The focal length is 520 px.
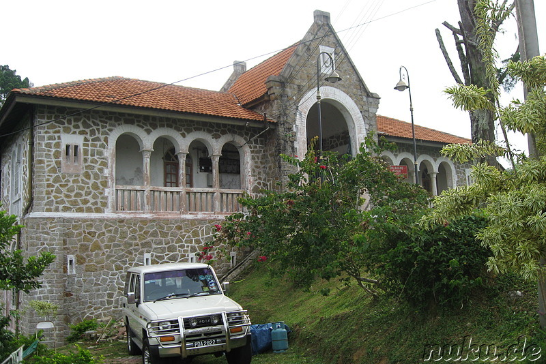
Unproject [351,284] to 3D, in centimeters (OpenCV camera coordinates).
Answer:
(172, 224, 1133)

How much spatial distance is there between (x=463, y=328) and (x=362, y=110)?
1262 centimetres

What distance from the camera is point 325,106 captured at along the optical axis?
65.1 ft

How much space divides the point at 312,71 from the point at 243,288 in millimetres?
8068

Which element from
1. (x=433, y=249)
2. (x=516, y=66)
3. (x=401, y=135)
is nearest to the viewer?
(x=516, y=66)

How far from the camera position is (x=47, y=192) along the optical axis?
45.8ft

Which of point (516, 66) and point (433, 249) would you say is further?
point (433, 249)

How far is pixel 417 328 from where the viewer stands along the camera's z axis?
792 centimetres

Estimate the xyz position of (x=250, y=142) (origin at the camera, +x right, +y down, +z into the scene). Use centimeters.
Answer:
(-77, -132, 1747)

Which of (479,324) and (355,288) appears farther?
(355,288)

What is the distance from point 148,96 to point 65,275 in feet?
19.7

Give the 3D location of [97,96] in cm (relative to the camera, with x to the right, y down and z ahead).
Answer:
(-503, -245, 1489)

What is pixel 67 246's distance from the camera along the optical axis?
45.5ft

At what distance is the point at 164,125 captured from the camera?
16.0m

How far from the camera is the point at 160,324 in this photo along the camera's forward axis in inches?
319

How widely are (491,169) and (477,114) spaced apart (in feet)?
15.9

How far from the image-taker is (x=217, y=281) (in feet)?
31.9

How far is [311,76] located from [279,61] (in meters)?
1.95

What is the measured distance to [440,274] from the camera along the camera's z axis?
25.5 feet

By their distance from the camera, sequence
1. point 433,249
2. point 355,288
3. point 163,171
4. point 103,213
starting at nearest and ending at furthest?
point 433,249 < point 355,288 < point 103,213 < point 163,171

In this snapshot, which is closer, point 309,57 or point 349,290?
point 349,290

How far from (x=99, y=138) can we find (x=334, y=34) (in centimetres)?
904

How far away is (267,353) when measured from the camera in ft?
32.0
